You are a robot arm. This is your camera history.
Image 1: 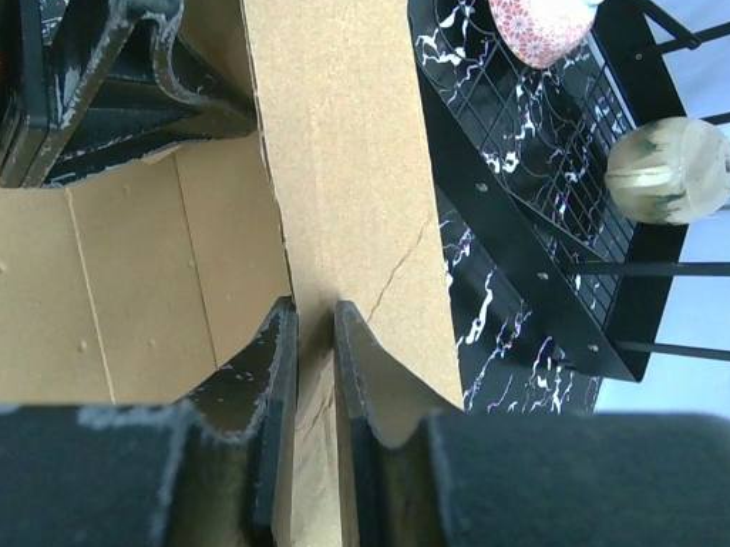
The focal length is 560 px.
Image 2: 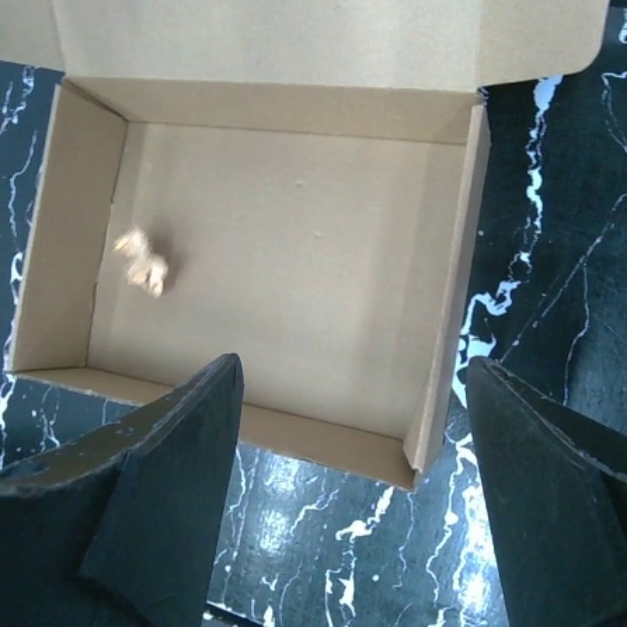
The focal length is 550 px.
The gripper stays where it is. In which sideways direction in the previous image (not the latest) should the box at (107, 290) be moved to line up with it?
right
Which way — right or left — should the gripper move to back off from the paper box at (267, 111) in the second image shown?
right
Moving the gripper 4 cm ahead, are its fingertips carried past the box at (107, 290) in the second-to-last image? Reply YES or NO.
NO
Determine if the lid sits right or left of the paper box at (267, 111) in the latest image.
right
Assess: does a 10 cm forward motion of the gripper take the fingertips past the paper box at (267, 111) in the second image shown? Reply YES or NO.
NO
